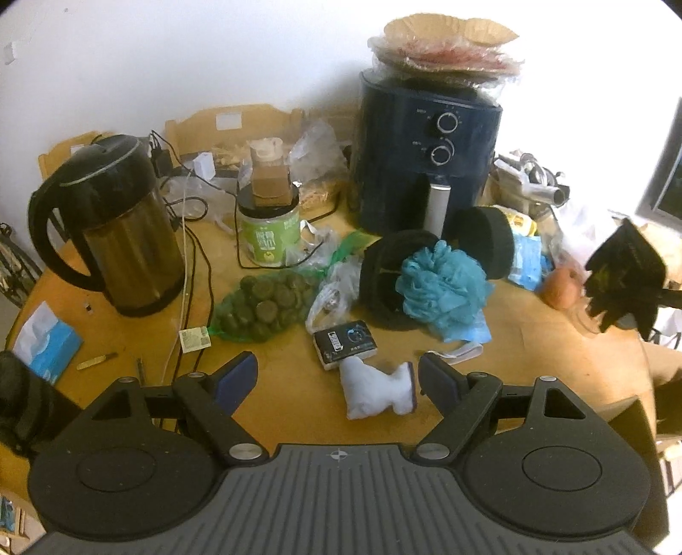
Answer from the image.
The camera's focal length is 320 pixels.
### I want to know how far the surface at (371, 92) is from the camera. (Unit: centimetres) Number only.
41.8

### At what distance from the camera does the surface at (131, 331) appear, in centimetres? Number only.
42.2

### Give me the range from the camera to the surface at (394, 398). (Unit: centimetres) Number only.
33.8

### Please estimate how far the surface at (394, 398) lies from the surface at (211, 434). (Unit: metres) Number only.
0.305

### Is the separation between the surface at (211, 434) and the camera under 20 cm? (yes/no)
Yes.

